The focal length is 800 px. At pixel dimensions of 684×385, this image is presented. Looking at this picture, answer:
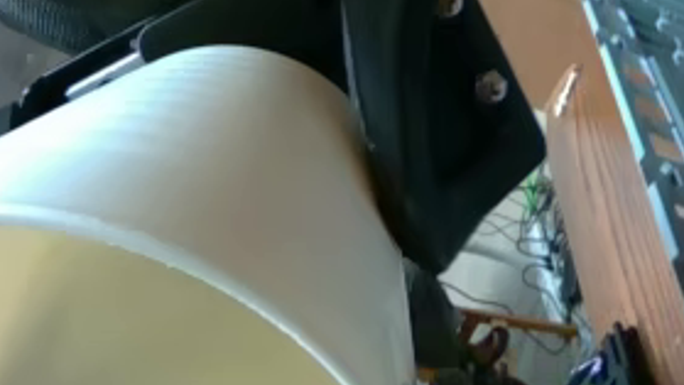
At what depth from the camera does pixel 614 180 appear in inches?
29.86

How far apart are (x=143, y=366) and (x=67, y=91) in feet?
0.277

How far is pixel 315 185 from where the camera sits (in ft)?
0.308

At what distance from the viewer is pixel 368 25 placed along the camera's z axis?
13.2cm

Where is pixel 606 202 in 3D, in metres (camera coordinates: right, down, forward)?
(0.258, 0.009, 0.757)

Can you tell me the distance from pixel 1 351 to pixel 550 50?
884mm

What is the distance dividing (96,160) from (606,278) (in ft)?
2.272

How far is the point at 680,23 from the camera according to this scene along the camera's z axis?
0.596 m

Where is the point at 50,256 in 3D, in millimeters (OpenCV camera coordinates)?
(-42, 9, 122)

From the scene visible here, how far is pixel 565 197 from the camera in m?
0.864

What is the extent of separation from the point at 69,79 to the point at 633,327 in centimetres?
55.5

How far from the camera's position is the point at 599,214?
30.22 inches

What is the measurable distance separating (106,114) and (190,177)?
19mm

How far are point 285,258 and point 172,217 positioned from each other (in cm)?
1.1

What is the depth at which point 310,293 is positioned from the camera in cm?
7.5

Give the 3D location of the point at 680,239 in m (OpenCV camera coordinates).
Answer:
(0.191, 0.026, 0.437)

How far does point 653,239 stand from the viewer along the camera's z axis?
2.145 feet

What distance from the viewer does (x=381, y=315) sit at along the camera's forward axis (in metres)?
0.086
